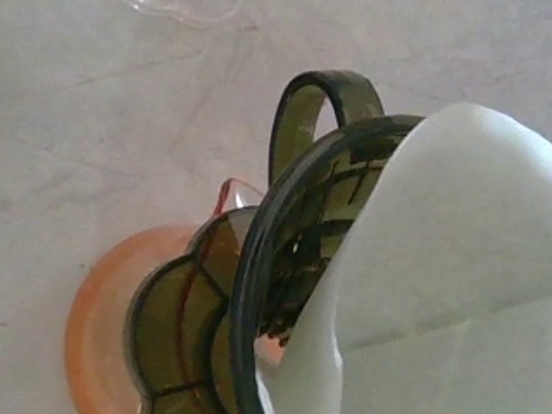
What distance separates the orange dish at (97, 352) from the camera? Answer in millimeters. about 268 millimeters
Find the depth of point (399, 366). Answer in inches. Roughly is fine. about 8 inches
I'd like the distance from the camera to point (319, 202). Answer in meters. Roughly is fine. about 0.16 meters
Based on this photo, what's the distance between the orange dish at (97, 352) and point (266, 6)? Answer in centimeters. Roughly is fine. about 20 centimeters
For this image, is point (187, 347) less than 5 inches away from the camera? no
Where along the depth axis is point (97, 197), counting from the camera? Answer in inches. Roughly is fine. about 11 inches
